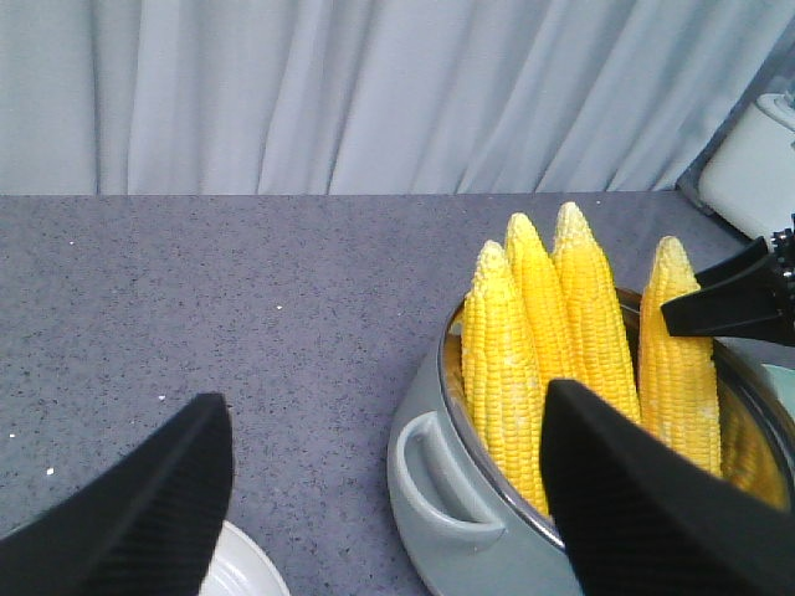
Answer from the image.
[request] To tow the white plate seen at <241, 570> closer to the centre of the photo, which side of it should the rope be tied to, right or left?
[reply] right
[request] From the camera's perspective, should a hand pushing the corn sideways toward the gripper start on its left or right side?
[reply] right
